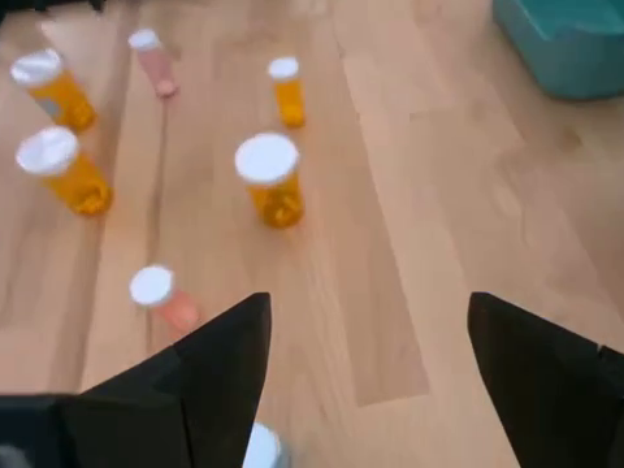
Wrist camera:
Query: Please report how much more distance separates the camera from the spot at pixel (x=102, y=226) than from the spot at pixel (x=220, y=450). Reply in plain English.
Result: The distance from the camera to the spot at pixel (x=102, y=226) exceeds that to the spot at pixel (x=220, y=450) by 0.296 m.
Query: Given the spot at pixel (x=237, y=100) and the spot at pixel (x=507, y=423), return the one closer to the camera. Reply in plain English.
Result: Comparing the spot at pixel (x=237, y=100) and the spot at pixel (x=507, y=423), the smaller distance from the camera belongs to the spot at pixel (x=507, y=423).
Query: Am I right that the spot at pixel (x=144, y=159) is closer to the camera than the spot at pixel (x=389, y=21), or not?
Result: yes
